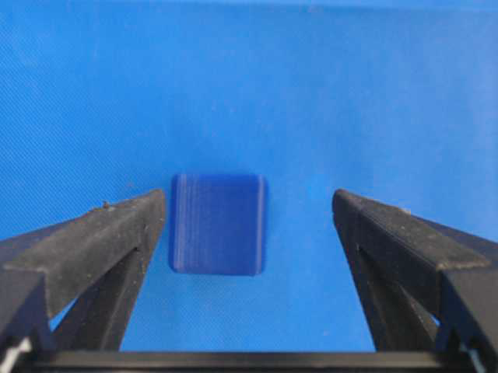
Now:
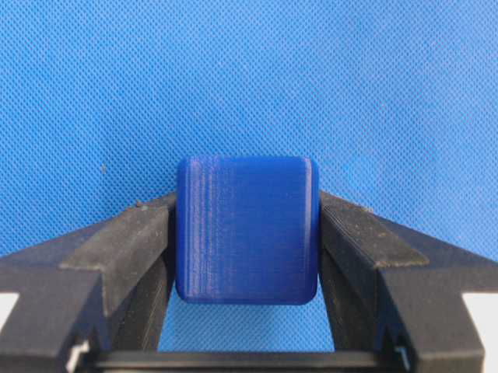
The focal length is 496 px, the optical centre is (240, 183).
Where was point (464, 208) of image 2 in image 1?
hidden
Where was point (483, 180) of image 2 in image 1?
hidden
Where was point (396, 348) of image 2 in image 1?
on the gripper
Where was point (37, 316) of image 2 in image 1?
on the gripper
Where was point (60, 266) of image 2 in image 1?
on the gripper
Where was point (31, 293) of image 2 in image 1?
on the gripper
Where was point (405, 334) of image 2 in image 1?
on the gripper
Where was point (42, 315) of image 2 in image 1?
on the gripper
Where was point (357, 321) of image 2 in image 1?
on the gripper
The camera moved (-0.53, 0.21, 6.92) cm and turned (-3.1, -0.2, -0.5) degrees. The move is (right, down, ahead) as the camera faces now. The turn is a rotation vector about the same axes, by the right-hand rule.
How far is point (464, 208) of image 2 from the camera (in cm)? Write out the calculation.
Same point in image 1: hidden, so can't triangulate
Estimated depth ≈ 17.2 cm
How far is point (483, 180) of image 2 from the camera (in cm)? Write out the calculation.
Same point in image 1: hidden, so can't triangulate
Estimated depth ≈ 17.2 cm
